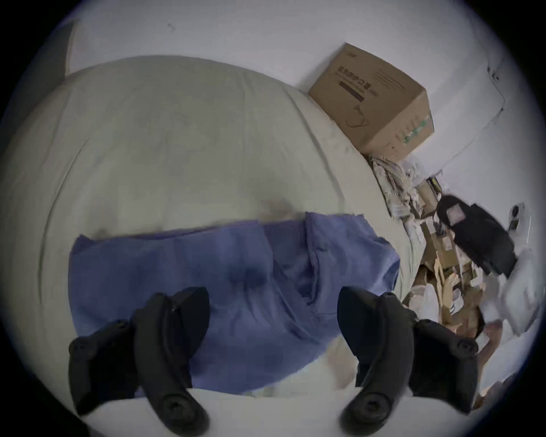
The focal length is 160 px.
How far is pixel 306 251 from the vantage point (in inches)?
7.65

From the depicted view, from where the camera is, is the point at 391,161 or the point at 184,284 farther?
the point at 391,161

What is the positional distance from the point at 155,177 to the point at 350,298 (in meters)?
0.22

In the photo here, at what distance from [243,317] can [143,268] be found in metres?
0.10

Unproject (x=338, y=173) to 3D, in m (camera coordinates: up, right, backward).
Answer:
(0.117, 0.165, -0.381)

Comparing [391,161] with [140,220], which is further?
[391,161]

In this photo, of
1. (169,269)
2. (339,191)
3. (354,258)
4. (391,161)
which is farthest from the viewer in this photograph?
(391,161)

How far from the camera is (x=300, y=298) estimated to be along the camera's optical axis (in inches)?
6.20

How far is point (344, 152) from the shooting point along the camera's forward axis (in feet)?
1.65

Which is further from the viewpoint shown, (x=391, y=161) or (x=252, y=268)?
(x=391, y=161)

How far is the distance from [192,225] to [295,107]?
23.00 inches

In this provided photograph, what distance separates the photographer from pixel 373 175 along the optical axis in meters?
0.58

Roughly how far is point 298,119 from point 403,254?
0.54m

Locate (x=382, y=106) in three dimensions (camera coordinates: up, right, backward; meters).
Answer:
(0.528, 0.511, -0.523)

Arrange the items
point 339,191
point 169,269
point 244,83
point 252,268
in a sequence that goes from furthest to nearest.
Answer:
point 244,83
point 339,191
point 252,268
point 169,269

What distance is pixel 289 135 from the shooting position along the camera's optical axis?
350 mm

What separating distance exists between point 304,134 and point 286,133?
0.281 feet

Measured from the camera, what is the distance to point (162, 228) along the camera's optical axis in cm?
13.4

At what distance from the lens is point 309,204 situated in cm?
25.7

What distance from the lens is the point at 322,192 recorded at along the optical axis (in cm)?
29.5

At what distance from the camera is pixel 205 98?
0.907ft

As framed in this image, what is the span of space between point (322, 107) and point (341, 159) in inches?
24.61

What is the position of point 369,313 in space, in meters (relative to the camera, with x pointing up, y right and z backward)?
(-0.048, 0.049, -0.064)
